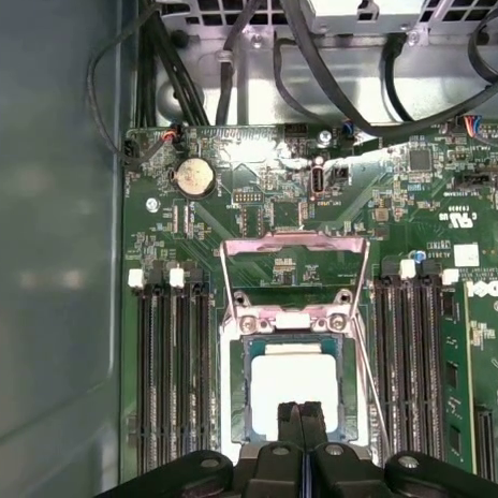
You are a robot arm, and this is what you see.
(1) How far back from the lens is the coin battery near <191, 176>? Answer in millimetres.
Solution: 228 mm
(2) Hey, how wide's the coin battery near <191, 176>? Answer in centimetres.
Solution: 2.3 cm
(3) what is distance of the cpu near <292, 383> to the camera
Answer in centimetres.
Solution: 21.4 cm
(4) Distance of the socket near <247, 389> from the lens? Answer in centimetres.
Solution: 22.0 cm
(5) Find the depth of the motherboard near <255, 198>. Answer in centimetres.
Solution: 23.3 cm
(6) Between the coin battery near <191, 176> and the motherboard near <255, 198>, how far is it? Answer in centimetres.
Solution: 3.6 cm
